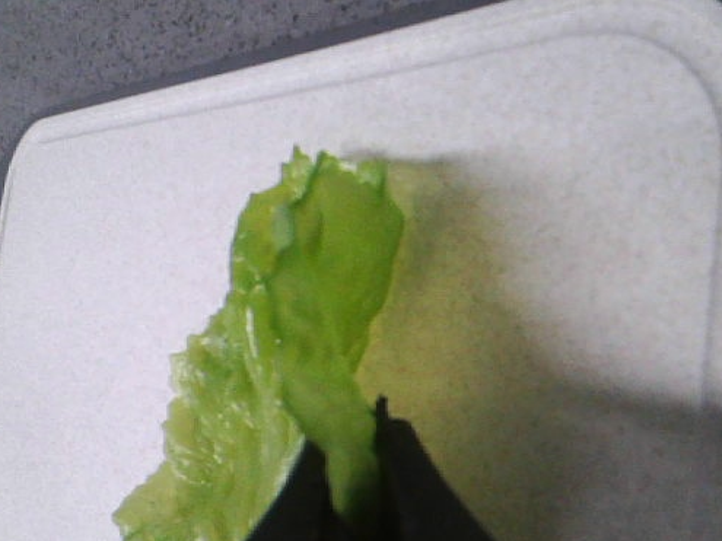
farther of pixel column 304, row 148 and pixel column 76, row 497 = pixel column 76, row 497
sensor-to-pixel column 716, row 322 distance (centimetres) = 11.6
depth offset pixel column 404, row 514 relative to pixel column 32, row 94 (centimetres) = -24.1
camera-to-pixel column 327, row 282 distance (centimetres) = 12.9
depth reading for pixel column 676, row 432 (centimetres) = 11.7
